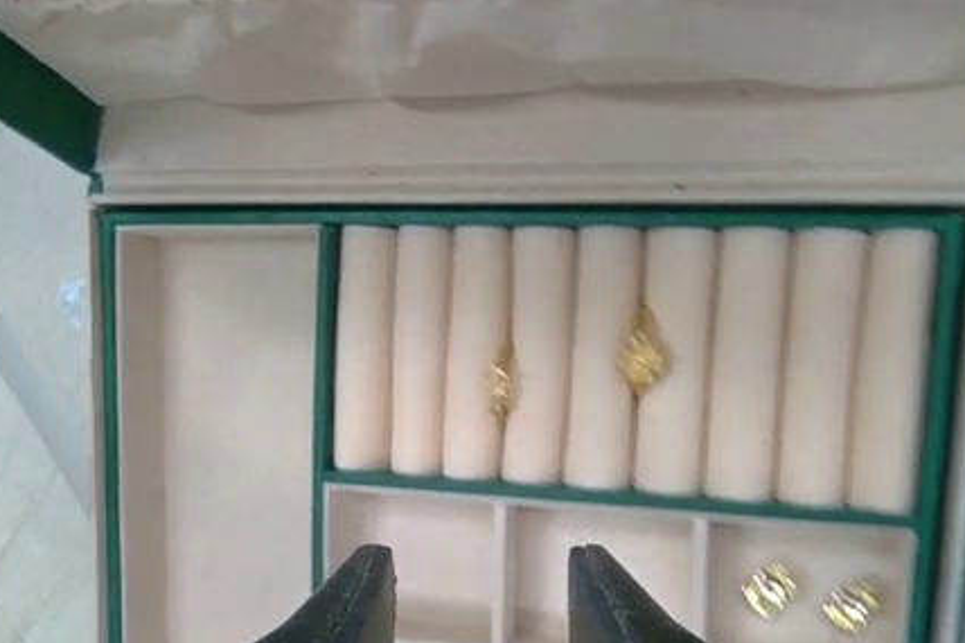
<question>To centre the charm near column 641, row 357, which direction would be productive to pan, left or right?</question>
<answer>right</answer>
<question>If the image were rotated 180 degrees, which side of the charm would the box lid be on, left or right?</question>
<answer>right</answer>
<question>Suppose a camera move to centre the box lid is too small. Which side of centre will the box lid still be on, left or right?</question>
<answer>left</answer>
<question>Using the usual image convention with the origin at the top-left corner, which has a greater row index: the charm or the box lid?</question>
<answer>the charm</answer>
